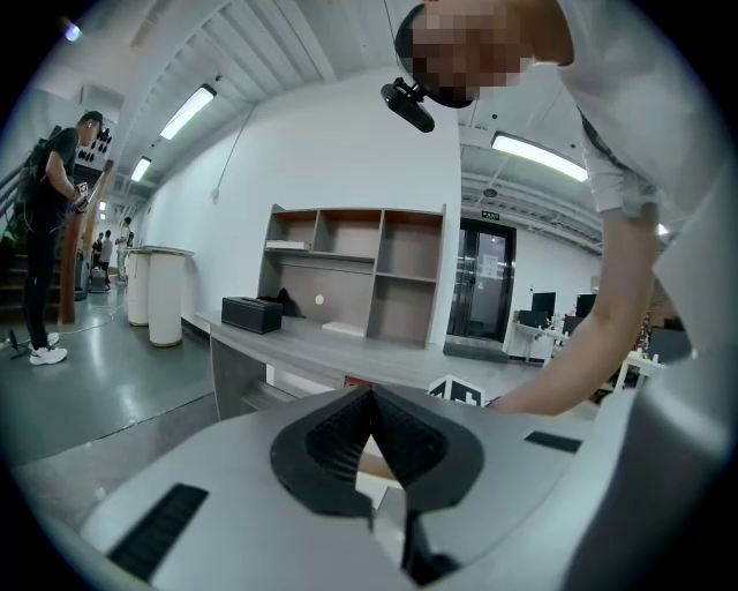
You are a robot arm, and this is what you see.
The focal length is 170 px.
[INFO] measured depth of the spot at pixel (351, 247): 0.866 meters
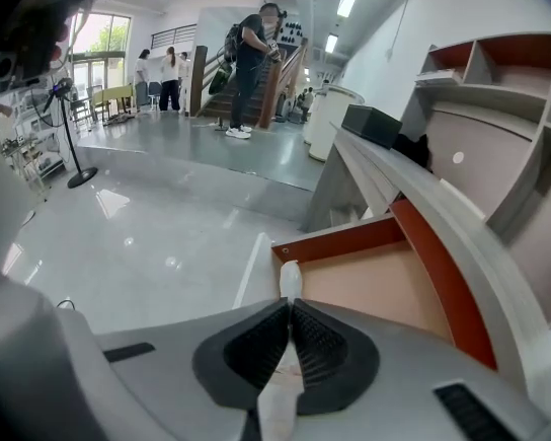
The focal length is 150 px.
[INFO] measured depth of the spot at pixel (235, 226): 1.025 meters
